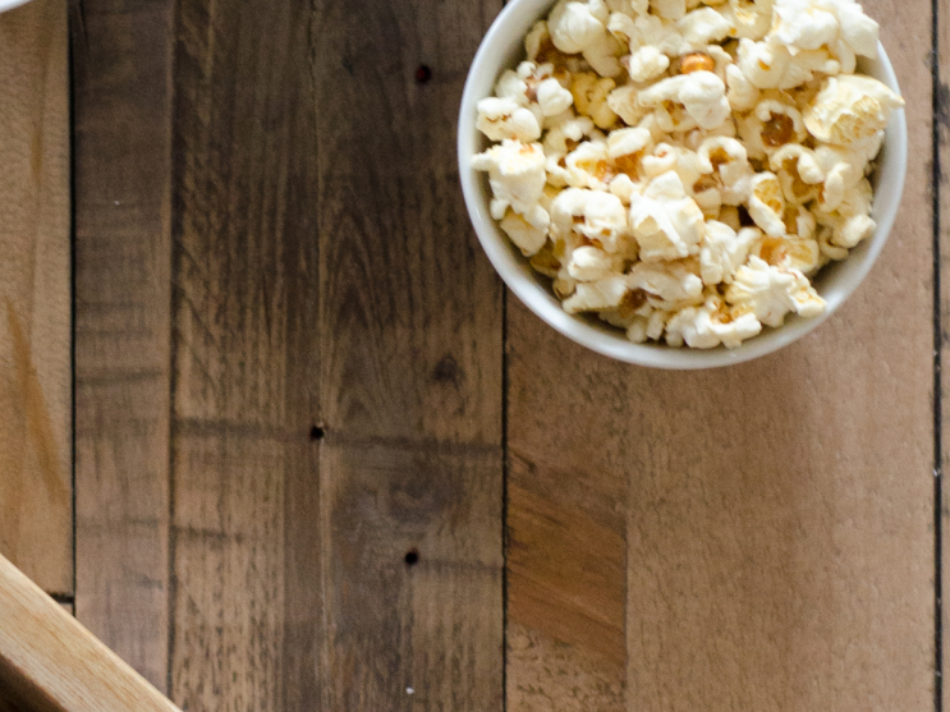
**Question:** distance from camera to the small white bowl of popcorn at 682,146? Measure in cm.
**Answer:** It's 67.8 centimeters away.

